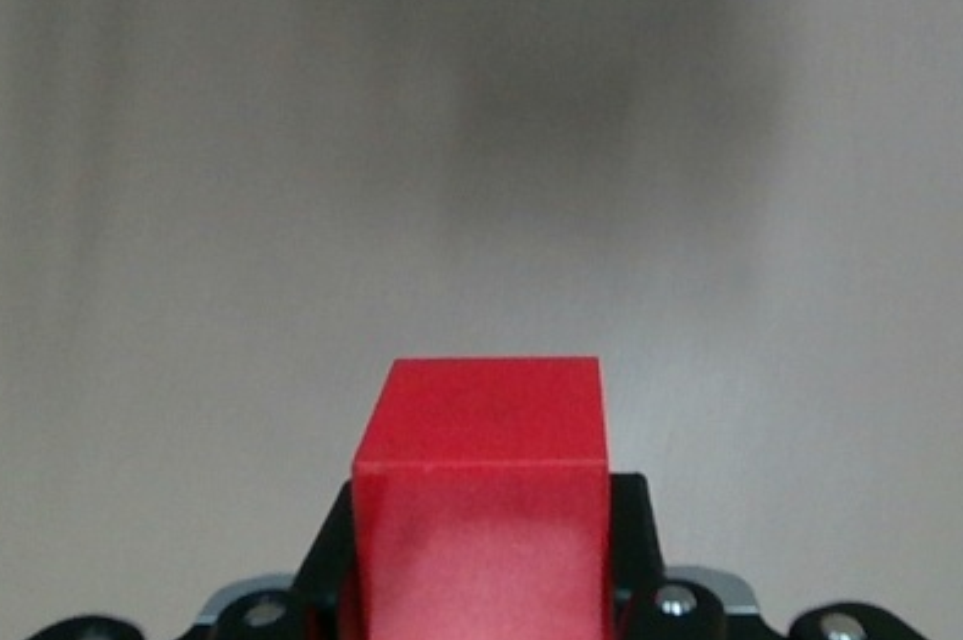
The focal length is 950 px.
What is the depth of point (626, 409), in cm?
28.0
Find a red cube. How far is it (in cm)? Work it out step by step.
Pixel: (482, 460)
Edges: (359, 521), (608, 515)
Span in the image = √((608 - 359)² + (521 - 515)²) = 249 px
Real span ≈ 3.4 cm
Distance = focal length · real span / span in the image = 950 · 3.4 / 249 = 13.0 cm
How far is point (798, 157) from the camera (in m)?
0.275
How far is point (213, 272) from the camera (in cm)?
28.4
